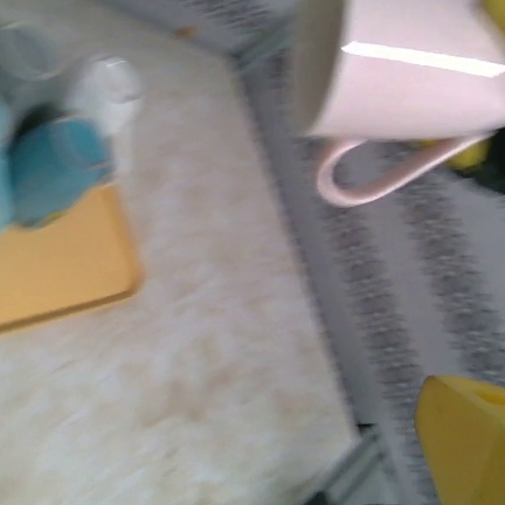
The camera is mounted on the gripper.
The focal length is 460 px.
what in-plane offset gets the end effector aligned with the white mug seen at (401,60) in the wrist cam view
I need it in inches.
Getting the TCP in line with the white mug seen at (401,60) takes 3.0 inches to the right and 2.1 inches up.
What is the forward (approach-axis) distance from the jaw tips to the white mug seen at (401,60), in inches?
For the fingertips to be even with the white mug seen at (401,60), the arm must advance 4.5 inches.
